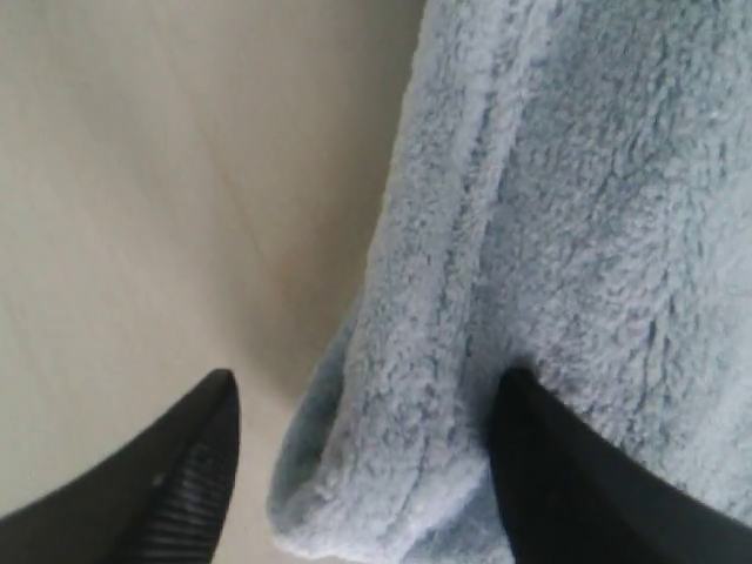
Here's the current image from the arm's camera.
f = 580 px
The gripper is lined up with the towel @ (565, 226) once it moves 0.038 meters right and 0.038 meters up.
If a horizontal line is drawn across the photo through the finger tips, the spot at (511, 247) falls above it.
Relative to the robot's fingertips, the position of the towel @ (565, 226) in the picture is higher.
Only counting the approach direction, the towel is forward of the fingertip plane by 0.006 meters.
